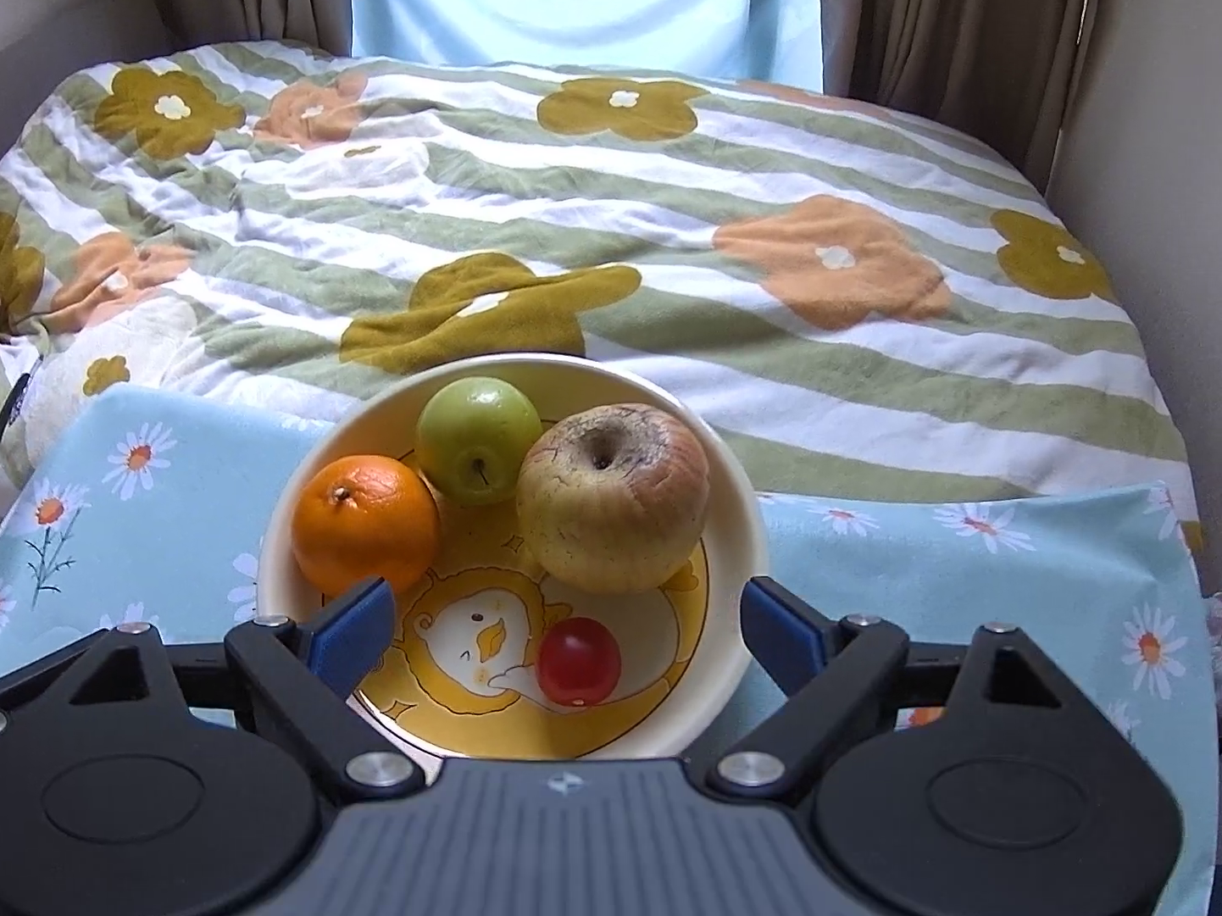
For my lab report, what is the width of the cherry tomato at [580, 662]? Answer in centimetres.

around 3.0 centimetres

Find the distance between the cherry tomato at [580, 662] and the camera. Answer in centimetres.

around 21.2 centimetres

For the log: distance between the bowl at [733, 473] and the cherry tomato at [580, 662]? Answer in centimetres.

around 9.8 centimetres

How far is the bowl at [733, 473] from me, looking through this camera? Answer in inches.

around 9.8 inches

